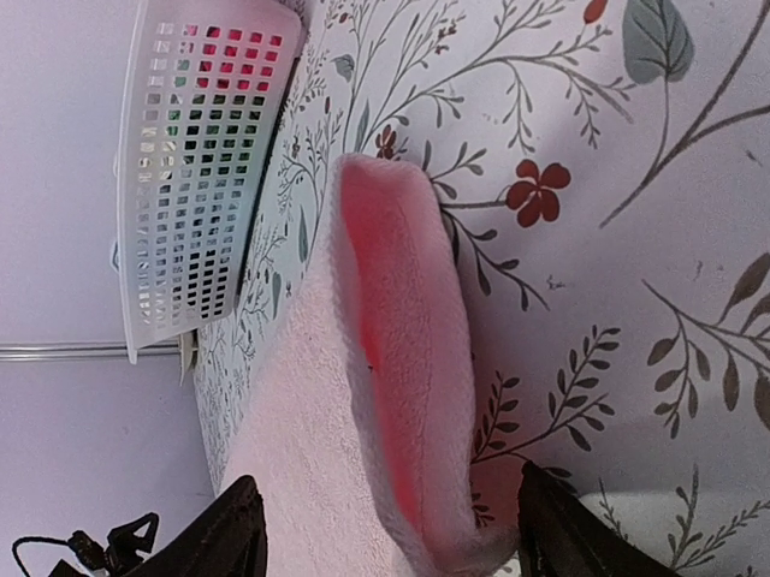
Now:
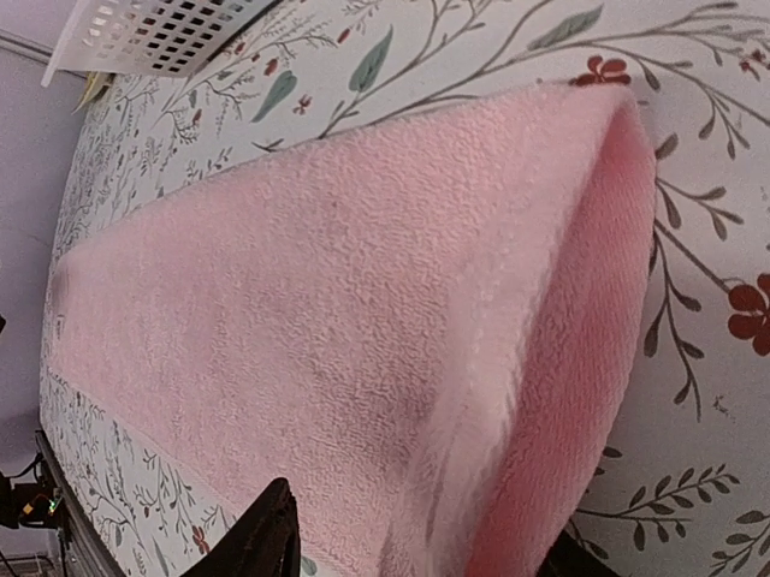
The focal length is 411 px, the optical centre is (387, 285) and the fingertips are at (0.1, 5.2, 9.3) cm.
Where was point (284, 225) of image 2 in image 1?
[298, 369]
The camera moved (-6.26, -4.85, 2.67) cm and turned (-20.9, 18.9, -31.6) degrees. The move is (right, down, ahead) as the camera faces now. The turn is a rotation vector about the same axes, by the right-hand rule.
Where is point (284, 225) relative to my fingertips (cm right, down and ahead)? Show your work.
Match in image 1: (298, 369)
Lens distortion: small
With the camera's turn undone = (298, 369) rotated by (20.9, -18.9, 31.6) degrees = (148, 114)
Parallax in x = 148 - 284 = -136 px
Pixels from centre = 148 - 387 = -239 px
Depth = (focal length × move right - pixels from centre × move ahead) / parallax = (411 × (-6.26) - (-239) × 2.67) / (-136) = (-2572.86 - (-638.13)) / (-136) = -1934.73 / (-136) = 14.2 cm
Right of the camera = (x - centre x) × depth / focal length = (284 - 387) × 14.2 / 411 = -3.6 cm
Down from the camera = (y - centre y) × depth / focal length = (225 - 285) × 14.2 / 411 = -2.1 cm
From the fingertips = (right, down, depth) - fingertips = (-3.6, -2.1, 14.2) - (0.1, 5.2, 9.3) = (-3.7, -7.3, 4.9) cm
Would closing now pinch that exact spot? no
